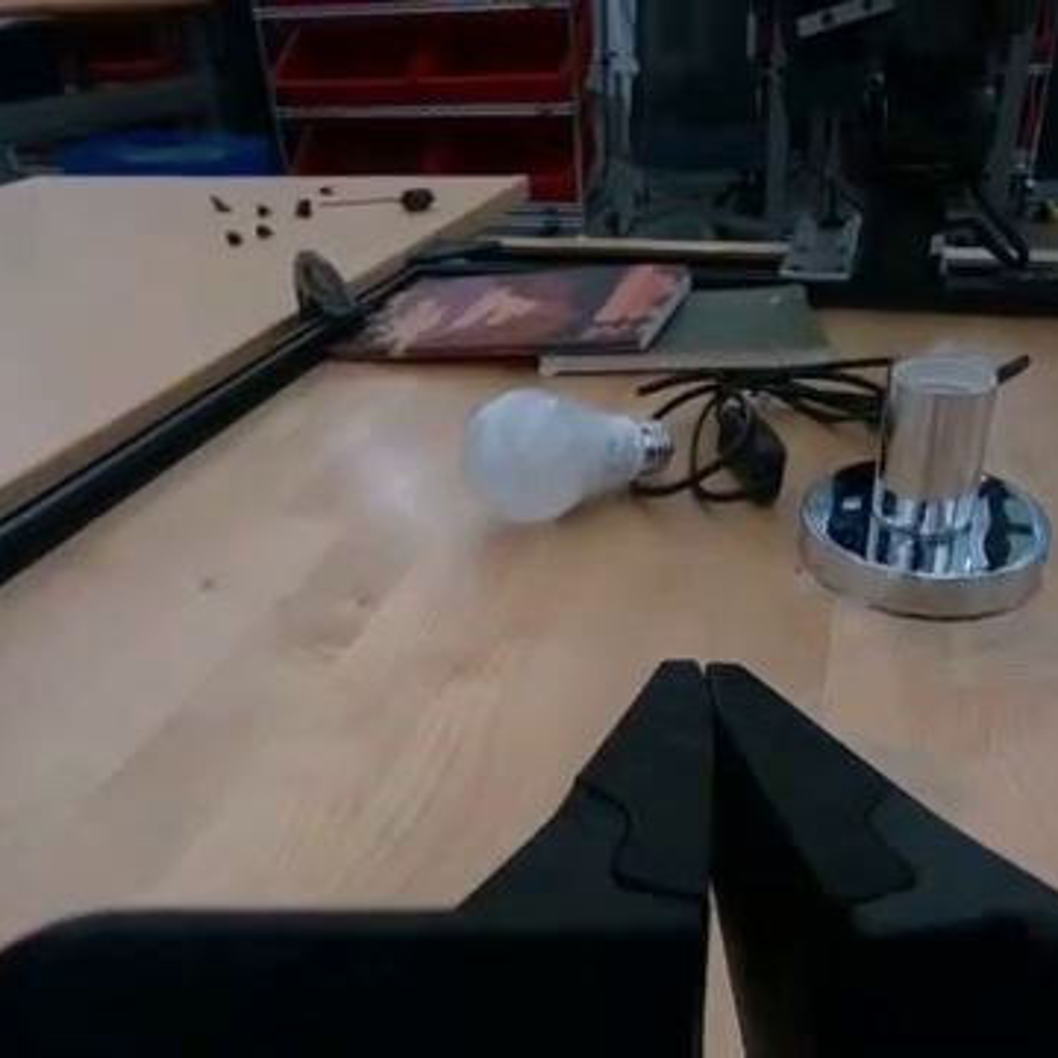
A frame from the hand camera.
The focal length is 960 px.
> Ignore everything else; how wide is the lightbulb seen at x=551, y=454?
About 4.8 cm.
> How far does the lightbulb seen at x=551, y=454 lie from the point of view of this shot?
About 41.5 cm.
